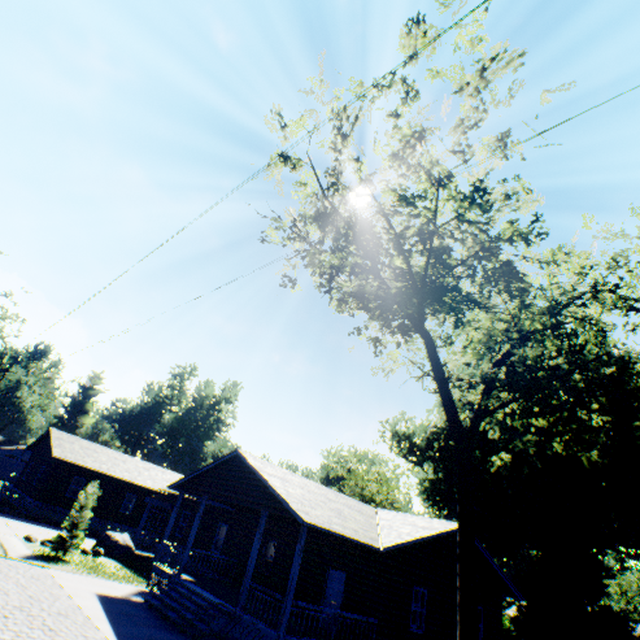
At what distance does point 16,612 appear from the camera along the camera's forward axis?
1193cm

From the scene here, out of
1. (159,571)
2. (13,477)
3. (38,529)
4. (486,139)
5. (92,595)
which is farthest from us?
(13,477)

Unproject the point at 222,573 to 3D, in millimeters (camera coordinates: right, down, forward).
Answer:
(-5756, 14563, 25217)

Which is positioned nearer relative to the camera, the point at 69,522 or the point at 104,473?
the point at 69,522

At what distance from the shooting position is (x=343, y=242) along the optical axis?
16516 mm

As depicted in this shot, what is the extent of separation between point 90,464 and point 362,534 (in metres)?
28.1

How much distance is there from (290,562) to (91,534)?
19.6 m

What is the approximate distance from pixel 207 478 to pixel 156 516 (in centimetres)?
1832

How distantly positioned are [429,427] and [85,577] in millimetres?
29140

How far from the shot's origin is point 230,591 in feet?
69.0

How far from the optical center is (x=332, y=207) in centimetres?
1607

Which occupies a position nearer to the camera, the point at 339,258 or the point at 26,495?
the point at 339,258

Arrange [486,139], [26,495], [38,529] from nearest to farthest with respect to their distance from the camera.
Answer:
[486,139] < [38,529] < [26,495]

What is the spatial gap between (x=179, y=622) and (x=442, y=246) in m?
16.4

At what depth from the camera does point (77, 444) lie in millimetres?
38366

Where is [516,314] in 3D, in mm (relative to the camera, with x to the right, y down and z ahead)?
(7539, -316, 16718)

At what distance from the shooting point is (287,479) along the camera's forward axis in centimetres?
1997

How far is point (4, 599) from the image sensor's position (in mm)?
12588

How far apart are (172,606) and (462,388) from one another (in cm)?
2596

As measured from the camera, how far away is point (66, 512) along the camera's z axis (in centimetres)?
3471

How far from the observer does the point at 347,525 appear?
59.7ft

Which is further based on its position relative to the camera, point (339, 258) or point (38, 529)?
point (38, 529)

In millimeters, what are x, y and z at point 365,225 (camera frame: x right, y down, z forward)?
(1474, -3196, 13617)
